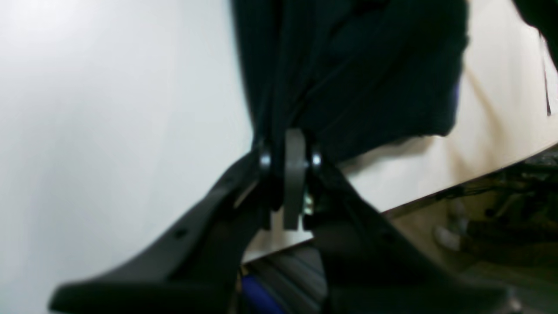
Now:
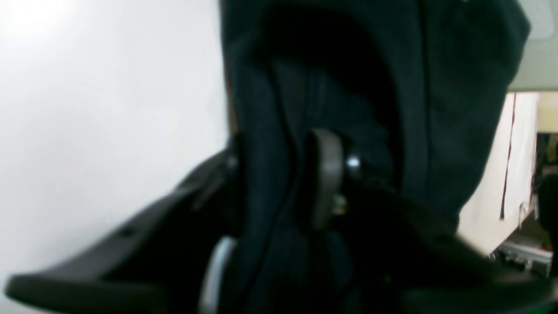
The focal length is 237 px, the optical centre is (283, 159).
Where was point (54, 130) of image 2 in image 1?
out of view
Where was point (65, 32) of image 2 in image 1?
out of view
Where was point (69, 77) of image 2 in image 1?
out of view
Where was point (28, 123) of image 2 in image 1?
out of view
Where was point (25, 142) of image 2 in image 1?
out of view
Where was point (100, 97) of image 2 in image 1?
out of view
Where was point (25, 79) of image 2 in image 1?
out of view
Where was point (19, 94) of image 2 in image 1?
out of view
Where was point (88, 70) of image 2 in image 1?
out of view
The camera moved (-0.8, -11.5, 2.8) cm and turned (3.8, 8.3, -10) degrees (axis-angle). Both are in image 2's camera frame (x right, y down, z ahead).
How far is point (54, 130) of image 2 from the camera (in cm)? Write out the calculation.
In image 1: out of view, so can't triangulate
Estimated depth ≈ 6.8 cm
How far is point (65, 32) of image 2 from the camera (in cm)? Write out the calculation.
In image 1: out of view, so can't triangulate
Estimated depth ≈ 6.8 cm
